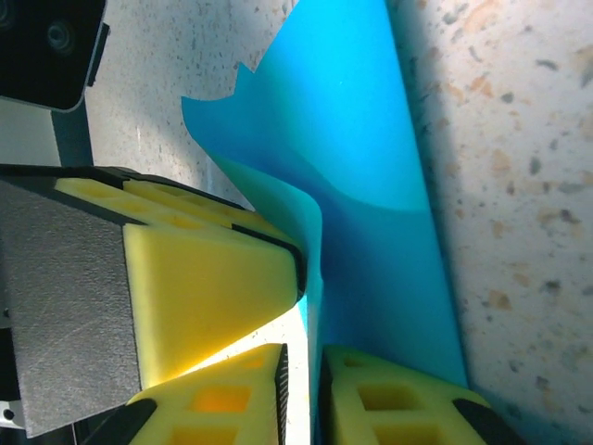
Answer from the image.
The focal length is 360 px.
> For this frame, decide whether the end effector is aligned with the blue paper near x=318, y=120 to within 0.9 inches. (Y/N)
N
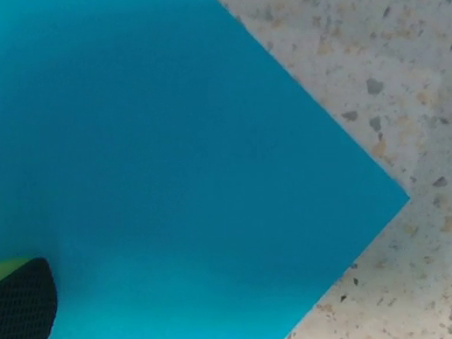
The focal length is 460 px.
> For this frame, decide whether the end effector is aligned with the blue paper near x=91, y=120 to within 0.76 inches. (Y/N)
N
